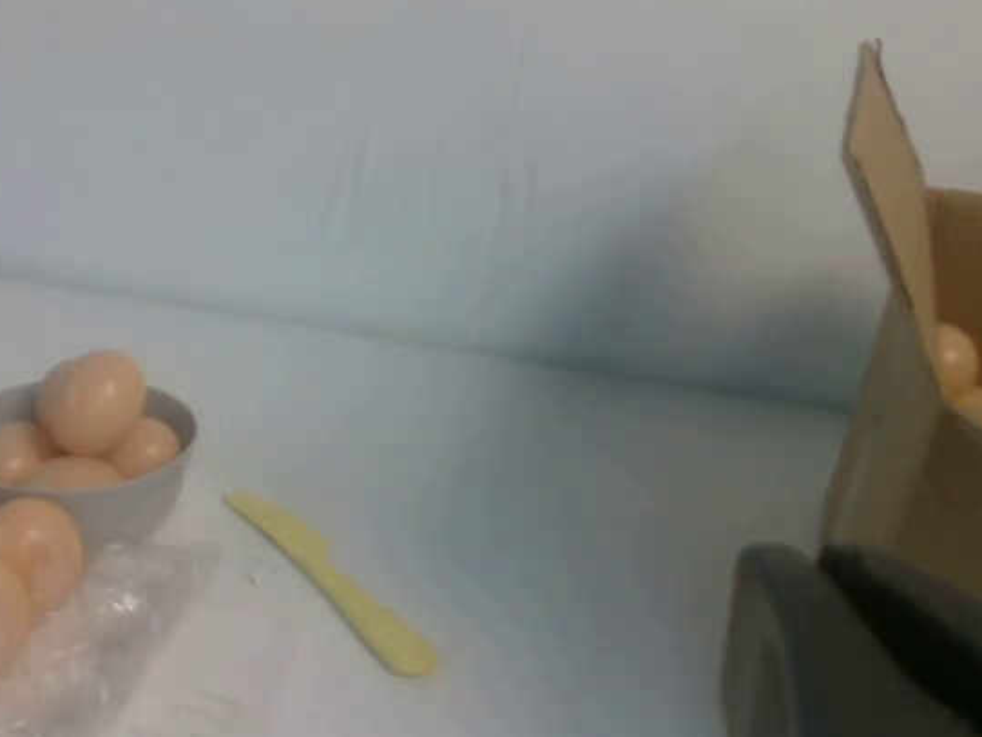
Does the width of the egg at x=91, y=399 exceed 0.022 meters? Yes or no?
Yes
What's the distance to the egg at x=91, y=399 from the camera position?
About 0.52 meters
